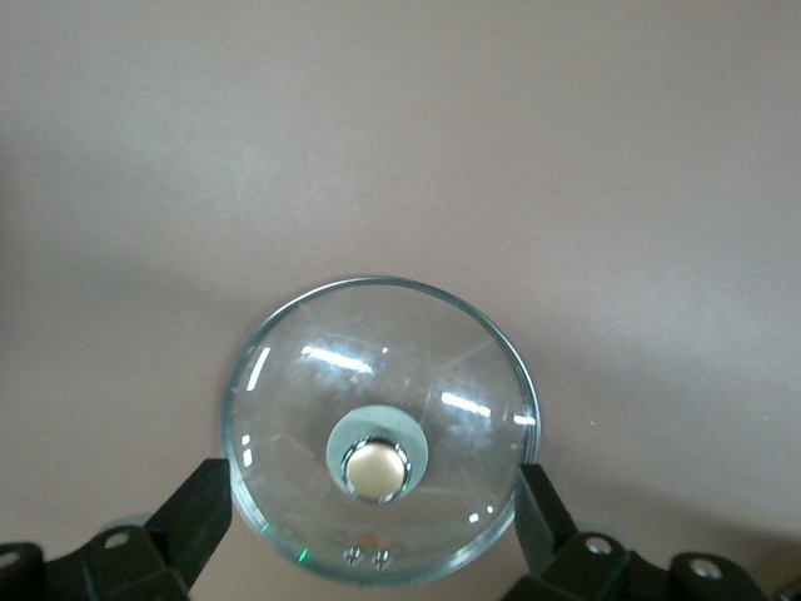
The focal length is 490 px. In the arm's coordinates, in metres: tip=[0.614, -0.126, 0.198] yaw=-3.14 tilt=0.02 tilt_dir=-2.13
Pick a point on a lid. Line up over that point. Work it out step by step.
Lid: at (376, 363)
Where the gripper would land: (388, 370)
Error right in the picture ≈ -0.010 m
Error up in the picture ≈ 0.005 m
Picture right, in the arm's axes = (cos(yaw), sin(yaw)) = (cos(-3.14), sin(-3.14)) = (-1.000, -0.002)
Picture up, in the arm's axes = (-sin(yaw), cos(yaw)) = (0.002, -1.000)
Move = error right · picture right + error up · picture up = -0.010 · (-1.000, -0.002) + 0.005 · (0.002, -1.000) = (0.010, -0.005) m
Target = tip + move = (0.614, -0.126) + (0.010, -0.005) = (0.624, -0.131) m
Length of the move = √(0.010² + (-0.005)²) = 0.011 m
Lined up already (within 0.02 m)? 0.011 < 0.02, so yes
